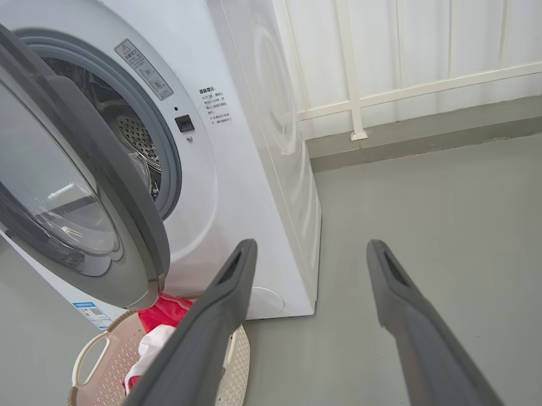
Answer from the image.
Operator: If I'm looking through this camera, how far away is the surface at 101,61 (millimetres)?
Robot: The camera is 382 millimetres from the surface at 101,61.
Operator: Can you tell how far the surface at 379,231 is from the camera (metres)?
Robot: Its depth is about 0.753 metres.
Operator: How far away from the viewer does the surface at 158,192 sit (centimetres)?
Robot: The camera is 49.5 centimetres from the surface at 158,192.
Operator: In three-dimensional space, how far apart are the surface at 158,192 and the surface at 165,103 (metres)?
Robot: Estimated: 0.158 metres.
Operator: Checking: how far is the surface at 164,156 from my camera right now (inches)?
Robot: I'd estimate 17.6 inches.
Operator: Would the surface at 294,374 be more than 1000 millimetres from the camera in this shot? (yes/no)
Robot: No.
